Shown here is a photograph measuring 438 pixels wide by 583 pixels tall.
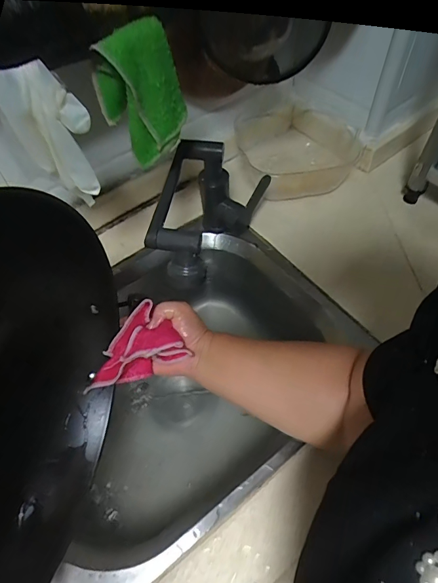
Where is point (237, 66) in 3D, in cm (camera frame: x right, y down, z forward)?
(2.8, -35.0, 59.9)

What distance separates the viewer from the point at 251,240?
666 millimetres

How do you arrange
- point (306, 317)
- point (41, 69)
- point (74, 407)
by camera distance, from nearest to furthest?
point (41, 69) < point (74, 407) < point (306, 317)

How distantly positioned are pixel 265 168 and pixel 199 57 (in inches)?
9.58

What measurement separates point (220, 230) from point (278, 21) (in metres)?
0.313

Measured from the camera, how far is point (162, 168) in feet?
2.329

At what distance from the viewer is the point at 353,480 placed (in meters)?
0.254

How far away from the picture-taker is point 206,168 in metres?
0.589

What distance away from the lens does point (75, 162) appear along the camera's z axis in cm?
39.2

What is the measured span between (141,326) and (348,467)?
0.277 m

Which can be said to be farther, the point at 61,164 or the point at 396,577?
the point at 61,164

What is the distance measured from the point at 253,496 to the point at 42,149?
1.425 feet

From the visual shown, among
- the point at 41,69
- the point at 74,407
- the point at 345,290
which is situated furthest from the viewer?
the point at 345,290

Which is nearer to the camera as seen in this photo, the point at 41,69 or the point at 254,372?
the point at 41,69

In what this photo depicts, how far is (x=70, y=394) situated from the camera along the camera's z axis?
45.1 centimetres

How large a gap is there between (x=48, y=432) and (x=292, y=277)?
40.3 cm

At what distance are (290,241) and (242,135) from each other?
21.9 centimetres

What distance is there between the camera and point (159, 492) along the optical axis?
1.771 ft

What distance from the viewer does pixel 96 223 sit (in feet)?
2.314

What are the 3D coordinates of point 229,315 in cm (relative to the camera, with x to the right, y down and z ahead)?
(1.9, 4.5, 73.3)

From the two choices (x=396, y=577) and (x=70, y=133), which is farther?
(x=70, y=133)

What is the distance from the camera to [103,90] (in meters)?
0.400

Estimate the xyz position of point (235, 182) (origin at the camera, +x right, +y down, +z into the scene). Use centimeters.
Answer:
(3.5, -22.9, 80.8)
